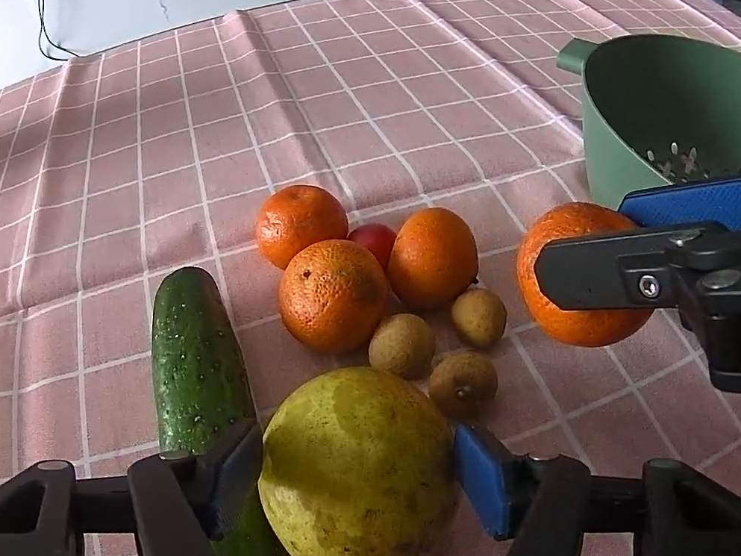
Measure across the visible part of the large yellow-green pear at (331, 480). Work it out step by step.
Physical size ≈ 5.3 cm
Edges: (261, 501), (454, 446)
Apparent size = sqrt((454 - 261)^2 + (501 - 446)^2) = 201 px
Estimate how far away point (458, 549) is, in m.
0.185
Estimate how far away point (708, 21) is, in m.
0.503
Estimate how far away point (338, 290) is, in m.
0.217
